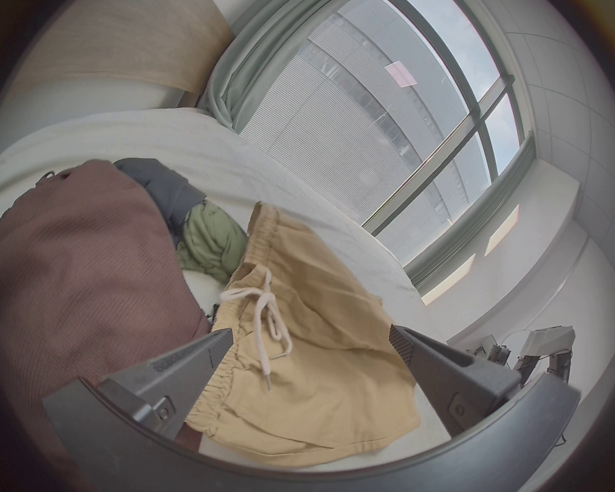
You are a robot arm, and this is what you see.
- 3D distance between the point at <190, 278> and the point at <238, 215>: 0.171 m
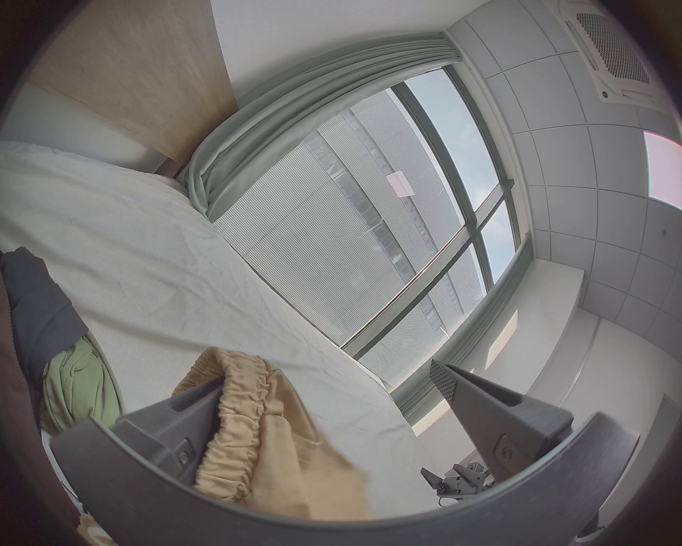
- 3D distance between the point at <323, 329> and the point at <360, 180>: 1.089 m
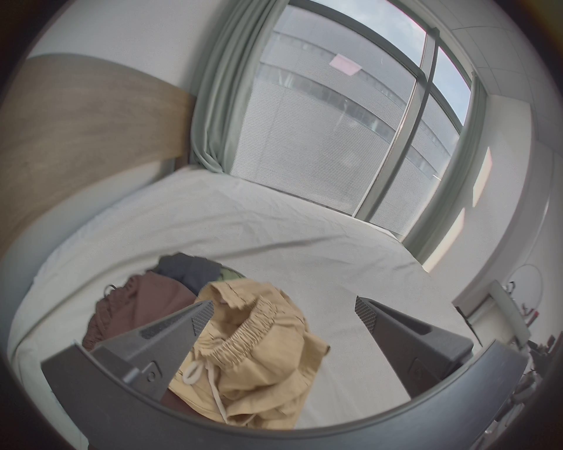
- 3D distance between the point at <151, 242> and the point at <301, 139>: 1.161 m
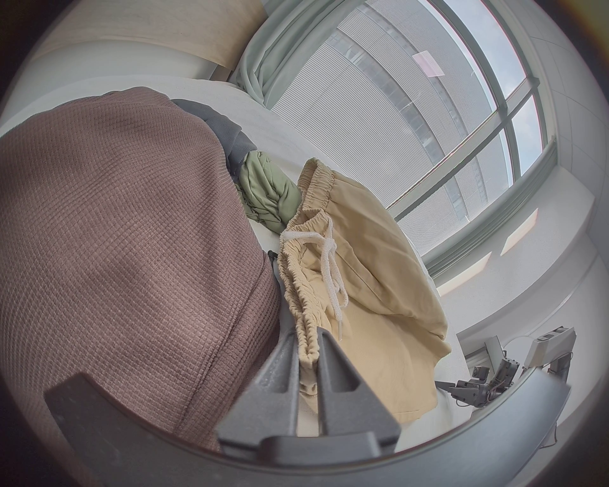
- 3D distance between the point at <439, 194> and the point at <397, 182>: 0.415 m
